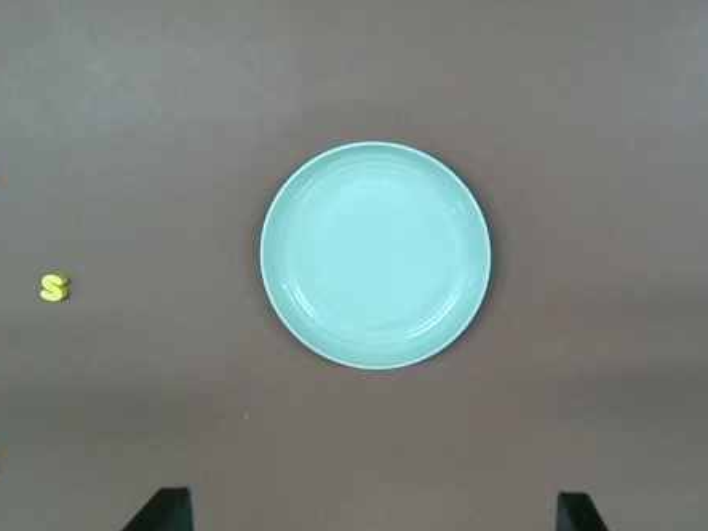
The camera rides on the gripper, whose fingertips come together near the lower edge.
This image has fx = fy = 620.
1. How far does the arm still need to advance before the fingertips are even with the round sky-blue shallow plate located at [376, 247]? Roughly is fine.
0.39 m
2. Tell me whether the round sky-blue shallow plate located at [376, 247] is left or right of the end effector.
left
